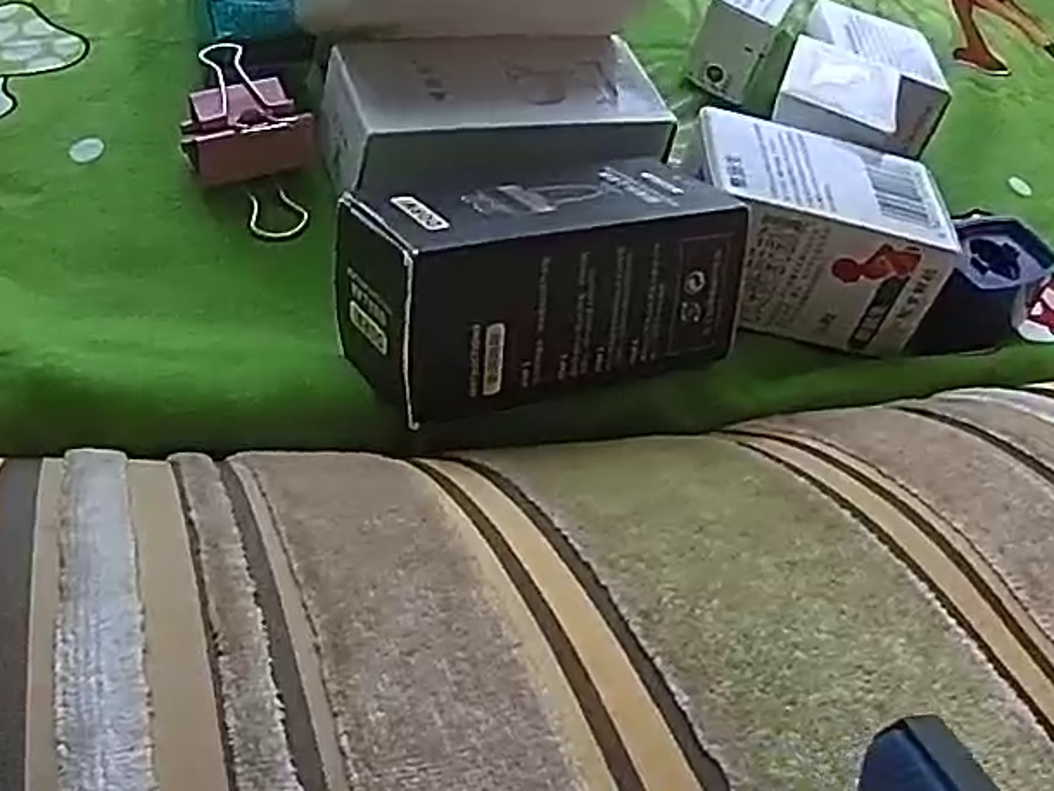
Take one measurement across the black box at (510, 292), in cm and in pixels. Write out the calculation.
Real size ≈ 8.9 cm
Endpoints: (337, 313), (741, 266)
Size in pixels = √((741 − 337)² + (313 − 266)²) = 407 px
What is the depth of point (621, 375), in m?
0.23
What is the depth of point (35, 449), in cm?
22.2
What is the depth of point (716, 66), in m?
0.33
